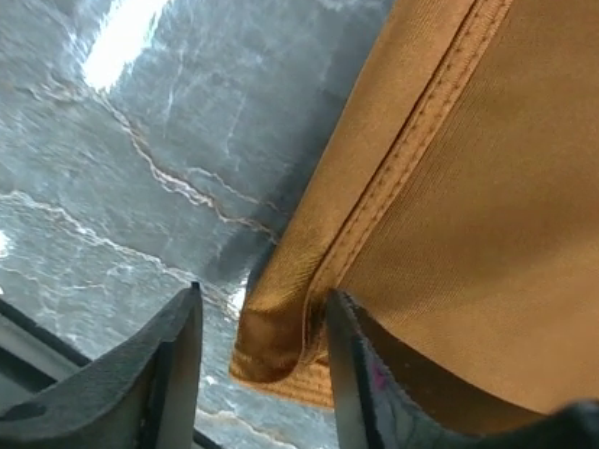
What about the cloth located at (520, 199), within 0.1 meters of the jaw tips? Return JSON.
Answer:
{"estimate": true}
